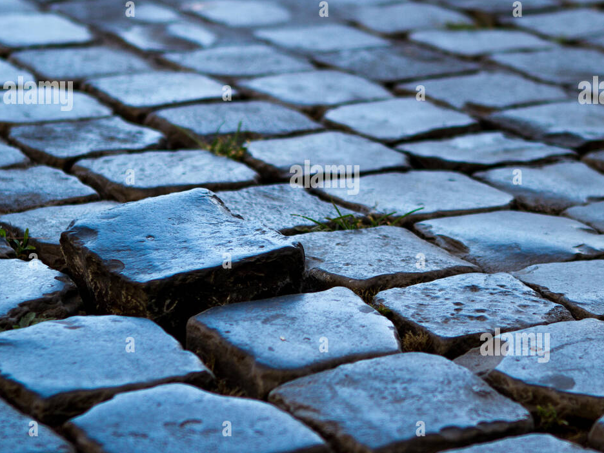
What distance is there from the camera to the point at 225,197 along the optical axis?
9.82 ft

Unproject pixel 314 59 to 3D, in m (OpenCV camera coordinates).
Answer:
(0.06, -0.77, 4.47)

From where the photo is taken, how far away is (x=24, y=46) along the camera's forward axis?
4.38 meters

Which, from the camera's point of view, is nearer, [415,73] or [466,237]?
[466,237]

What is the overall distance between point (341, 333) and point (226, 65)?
2356 millimetres

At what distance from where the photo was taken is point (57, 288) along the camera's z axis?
2.38 metres

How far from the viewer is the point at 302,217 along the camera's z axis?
287cm

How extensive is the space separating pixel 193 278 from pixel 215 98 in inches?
68.2

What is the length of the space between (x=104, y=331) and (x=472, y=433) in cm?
84

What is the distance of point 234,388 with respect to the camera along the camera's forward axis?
2.10m

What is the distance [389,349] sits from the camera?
2.17 meters

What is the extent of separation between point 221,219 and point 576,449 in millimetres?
1096

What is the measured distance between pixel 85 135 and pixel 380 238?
4.13ft

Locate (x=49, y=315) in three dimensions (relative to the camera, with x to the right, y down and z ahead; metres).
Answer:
(-0.59, 0.21, 2.30)

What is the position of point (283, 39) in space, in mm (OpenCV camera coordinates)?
(-90, -921, 4744)

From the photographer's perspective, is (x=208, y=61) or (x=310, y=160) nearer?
(x=310, y=160)

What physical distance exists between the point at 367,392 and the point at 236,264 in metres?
0.50

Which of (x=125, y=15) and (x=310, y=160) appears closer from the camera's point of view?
(x=310, y=160)

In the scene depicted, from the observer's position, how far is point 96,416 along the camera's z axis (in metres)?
1.86

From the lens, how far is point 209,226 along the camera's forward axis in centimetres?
248

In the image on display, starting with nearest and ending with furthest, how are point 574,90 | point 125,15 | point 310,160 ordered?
point 310,160 → point 574,90 → point 125,15

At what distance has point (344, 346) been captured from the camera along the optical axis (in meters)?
2.15

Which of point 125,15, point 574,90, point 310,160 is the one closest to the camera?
point 310,160
